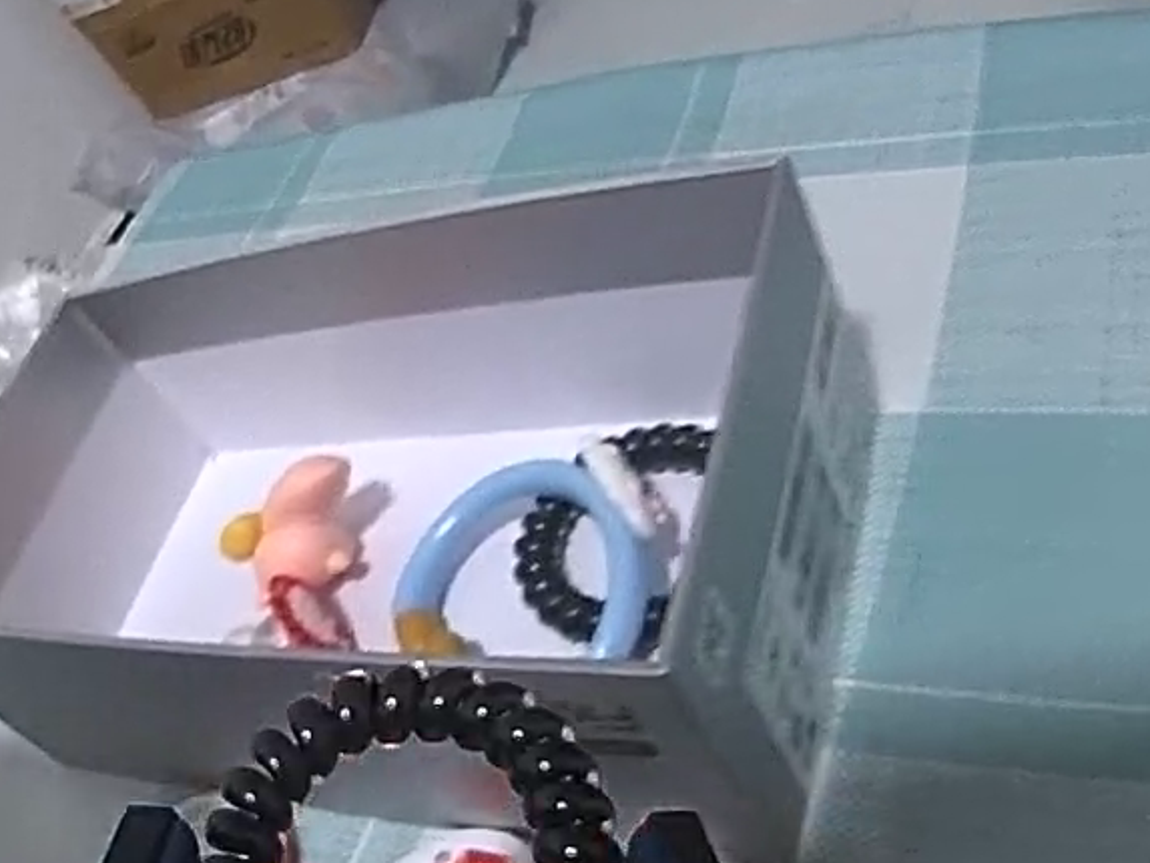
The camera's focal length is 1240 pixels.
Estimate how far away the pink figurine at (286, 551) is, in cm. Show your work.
True span ≈ 3.1 cm
Opposite edges: (221, 551), (362, 551)
Span in the image = 362 − 221 = 141 px
Depth = focal length × true span / span in the image = 1240 × 3.1 / 141 = 27.3 cm
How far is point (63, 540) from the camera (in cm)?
28.8
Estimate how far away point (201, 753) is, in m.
0.232
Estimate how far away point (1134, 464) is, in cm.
19.0
